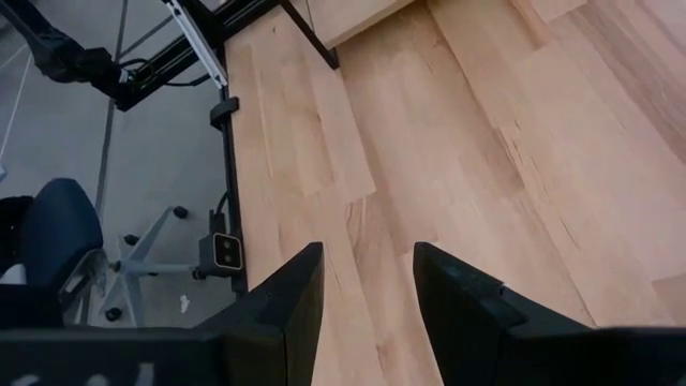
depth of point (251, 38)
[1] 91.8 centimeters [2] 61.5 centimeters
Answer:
2
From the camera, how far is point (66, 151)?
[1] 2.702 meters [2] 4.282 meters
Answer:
1
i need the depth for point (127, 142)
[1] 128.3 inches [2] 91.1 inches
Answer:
2
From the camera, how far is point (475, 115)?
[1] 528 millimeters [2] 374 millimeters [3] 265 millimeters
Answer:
2
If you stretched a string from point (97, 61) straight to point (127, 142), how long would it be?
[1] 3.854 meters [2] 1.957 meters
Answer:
2
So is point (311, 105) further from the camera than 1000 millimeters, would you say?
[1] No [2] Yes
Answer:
1
